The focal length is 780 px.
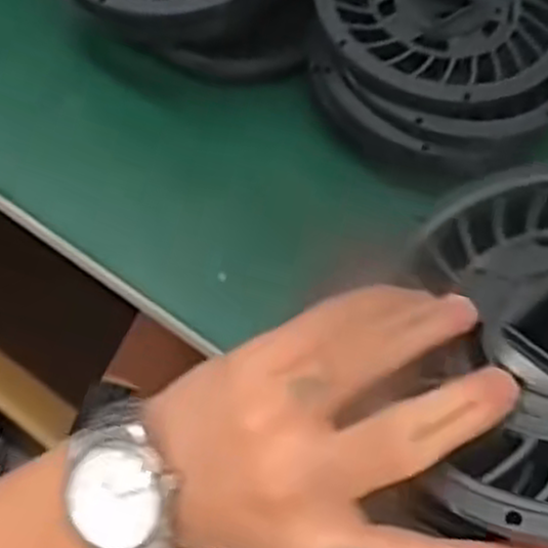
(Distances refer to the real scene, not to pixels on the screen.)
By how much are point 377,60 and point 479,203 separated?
0.128 m

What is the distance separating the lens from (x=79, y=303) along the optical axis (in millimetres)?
1045

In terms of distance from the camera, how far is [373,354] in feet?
0.793

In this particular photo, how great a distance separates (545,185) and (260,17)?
0.222 m

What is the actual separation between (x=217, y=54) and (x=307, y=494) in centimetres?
29.2

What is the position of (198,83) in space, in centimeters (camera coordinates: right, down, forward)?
(-4.6, -11.6, 46.1)

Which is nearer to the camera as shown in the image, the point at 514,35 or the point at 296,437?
the point at 296,437

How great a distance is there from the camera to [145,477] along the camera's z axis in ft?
0.896

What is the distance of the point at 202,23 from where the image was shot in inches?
17.55

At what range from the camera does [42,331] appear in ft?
3.426

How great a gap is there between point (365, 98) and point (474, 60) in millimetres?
58

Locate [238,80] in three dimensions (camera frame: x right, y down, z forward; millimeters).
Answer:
(-21, -117, 461)

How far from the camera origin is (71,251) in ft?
1.376

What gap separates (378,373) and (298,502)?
0.045 meters

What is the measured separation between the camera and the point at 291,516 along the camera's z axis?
0.244 meters

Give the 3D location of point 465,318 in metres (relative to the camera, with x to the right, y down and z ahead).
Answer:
(0.062, 0.013, 0.259)

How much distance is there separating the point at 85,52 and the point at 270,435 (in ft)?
0.994

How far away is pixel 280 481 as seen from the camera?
243mm

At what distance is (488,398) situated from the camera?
0.756ft

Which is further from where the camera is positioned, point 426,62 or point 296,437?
point 426,62
